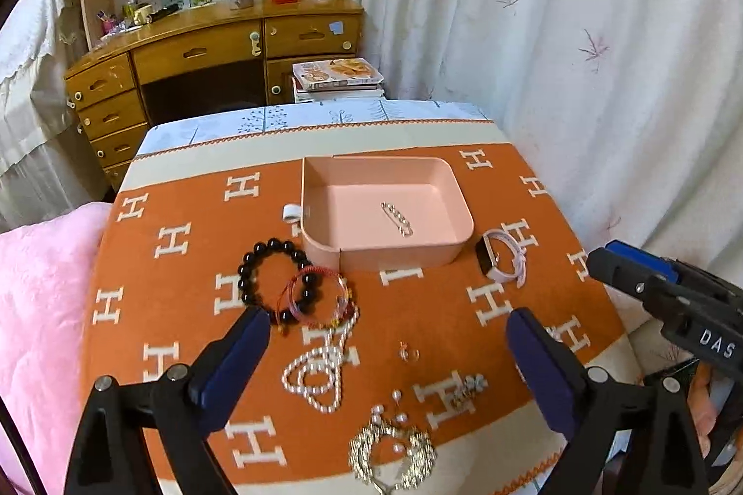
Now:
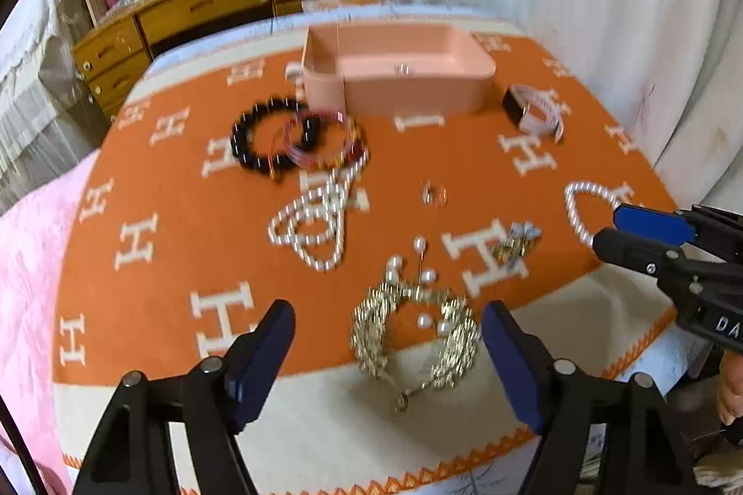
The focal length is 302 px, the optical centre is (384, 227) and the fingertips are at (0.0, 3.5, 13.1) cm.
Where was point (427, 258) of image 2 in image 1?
[401, 404]
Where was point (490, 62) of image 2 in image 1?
[469, 218]
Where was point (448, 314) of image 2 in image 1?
[414, 443]
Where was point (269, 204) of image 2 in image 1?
[278, 352]
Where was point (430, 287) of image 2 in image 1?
[403, 425]
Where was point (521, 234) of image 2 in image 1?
[472, 385]
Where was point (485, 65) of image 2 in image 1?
[465, 224]
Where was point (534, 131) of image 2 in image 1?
[499, 280]
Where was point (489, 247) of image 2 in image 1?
[448, 393]
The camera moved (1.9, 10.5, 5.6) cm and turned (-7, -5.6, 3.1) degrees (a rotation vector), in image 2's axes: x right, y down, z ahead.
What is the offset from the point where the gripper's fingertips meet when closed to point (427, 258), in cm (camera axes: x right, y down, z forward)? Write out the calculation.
Match in image 1: (401, 404)
Lens distortion: too large to triangulate
Depth by eye ≈ 19.1 cm
Right of the camera = (x - centre x) × depth / focal length = (427 - 384) × 19.1 / 302 = 2.7 cm
Down from the camera = (y - centre y) × depth / focal length = (258 - 227) × 19.1 / 302 = 2.0 cm
From the fingertips = (right, down, depth) - fingertips = (2.7, 2.0, 19.1) - (0.0, 3.5, 13.1) = (2.7, -1.5, 6.0) cm
Would closing now pinch that exact spot? no
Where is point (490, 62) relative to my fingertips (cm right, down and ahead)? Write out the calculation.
Match in image 1: (469, 218)
Lens distortion: too large to triangulate
Depth by eye ≈ 24.5 cm
Right of the camera ≈ 10.1 cm
Down from the camera ≈ -15.9 cm
From the fingertips = (right, down, depth) - fingertips = (10.1, -15.9, 24.5) - (0.0, 3.5, 13.1) = (10.1, -19.4, 11.4) cm
Would closing now pinch that exact spot? no
